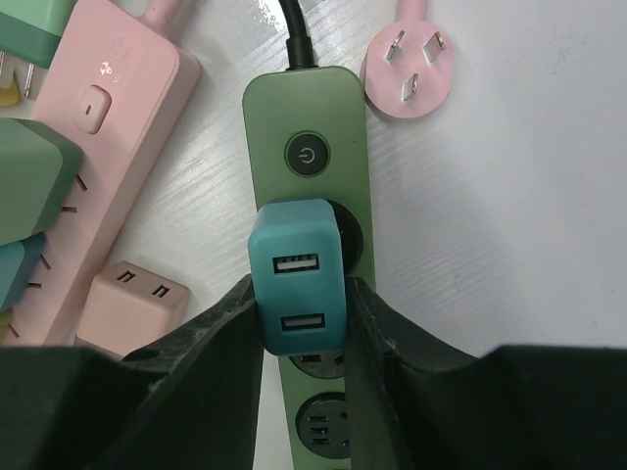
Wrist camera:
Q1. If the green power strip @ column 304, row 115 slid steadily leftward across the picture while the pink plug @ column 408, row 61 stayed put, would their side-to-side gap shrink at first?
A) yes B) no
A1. B) no

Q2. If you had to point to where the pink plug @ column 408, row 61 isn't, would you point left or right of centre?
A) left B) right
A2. A) left

